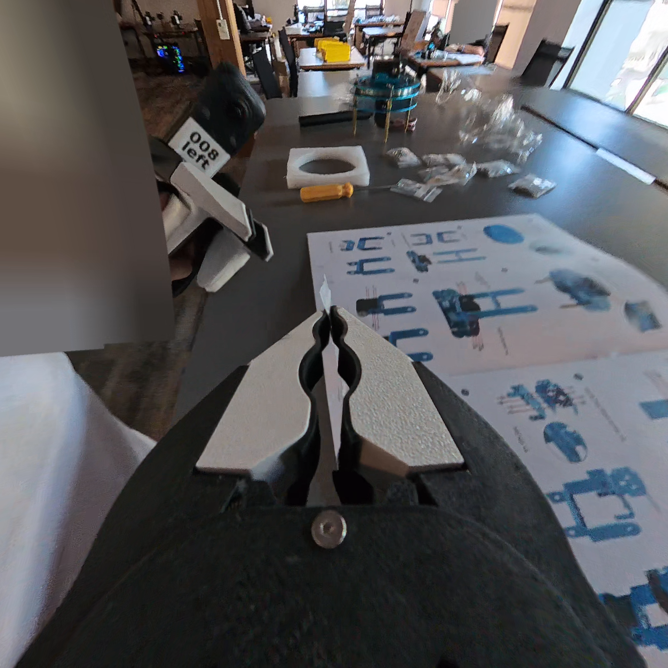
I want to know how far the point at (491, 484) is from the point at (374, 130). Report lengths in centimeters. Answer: Around 66 cm
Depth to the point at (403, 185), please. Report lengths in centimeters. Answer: Around 40 cm
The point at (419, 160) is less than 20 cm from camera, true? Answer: No
